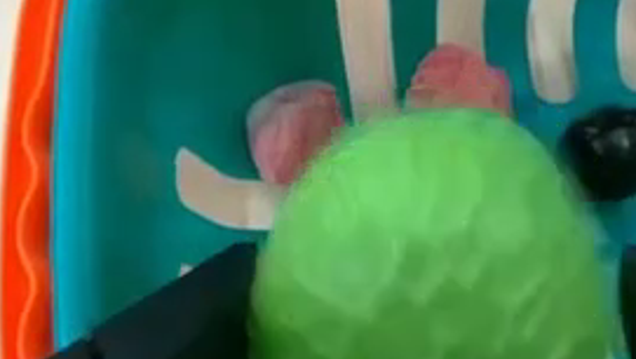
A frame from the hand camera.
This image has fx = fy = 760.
(1) Give me the range from the camera to the round green fruit located at [432, 322].
Solution: 76 millimetres
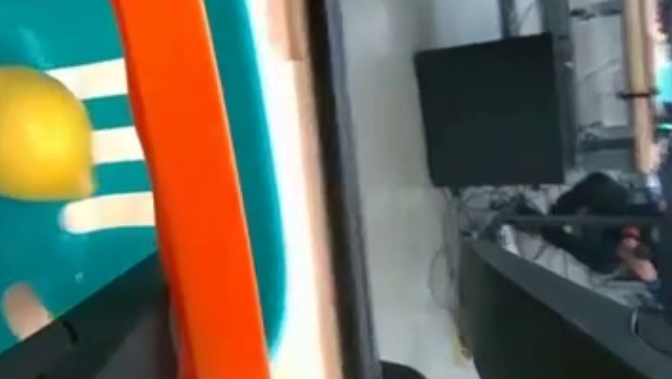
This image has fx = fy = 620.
(2) Give me the range from the camera to point [339, 328].
Solution: 432 millimetres
